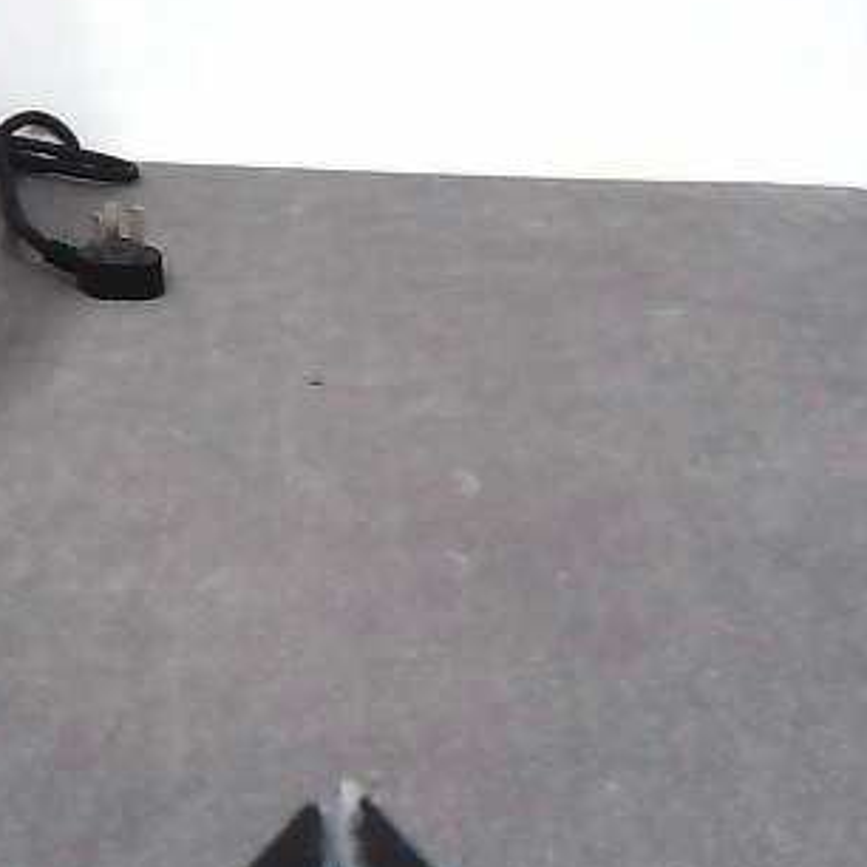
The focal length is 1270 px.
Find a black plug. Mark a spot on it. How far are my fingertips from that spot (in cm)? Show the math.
Where the fingertips would meet: at (347, 832), depth: about 13.4 cm
Black plug: at (114, 270), depth: about 55.0 cm
Forward = object depth - fingertip depth = 55.0 - 13.4 = 41.6 cm
Right of the fingertips: about -10.0 cm
Down from the fingertips: about -16.2 cm
Total distance = sqrt(forward^2 + right^2 + down^2) = sqrt(41.6^2 + (-10.0)^2 + (-16.2)^2) = 45.7 cm
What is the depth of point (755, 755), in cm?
32.7
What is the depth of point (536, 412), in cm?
48.5
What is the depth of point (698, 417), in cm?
48.9
